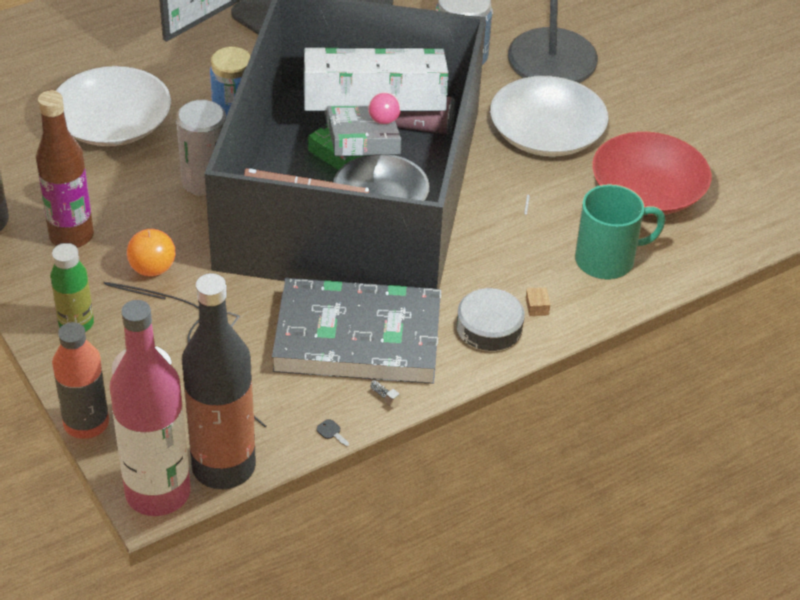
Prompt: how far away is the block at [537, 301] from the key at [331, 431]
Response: 0.33 metres

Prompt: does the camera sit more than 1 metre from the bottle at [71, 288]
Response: yes

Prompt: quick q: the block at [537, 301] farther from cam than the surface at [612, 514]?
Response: no

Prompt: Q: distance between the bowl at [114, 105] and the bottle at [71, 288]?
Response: 0.46 metres

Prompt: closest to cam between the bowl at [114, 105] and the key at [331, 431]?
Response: the key

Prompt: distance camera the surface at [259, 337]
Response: 2.06 metres

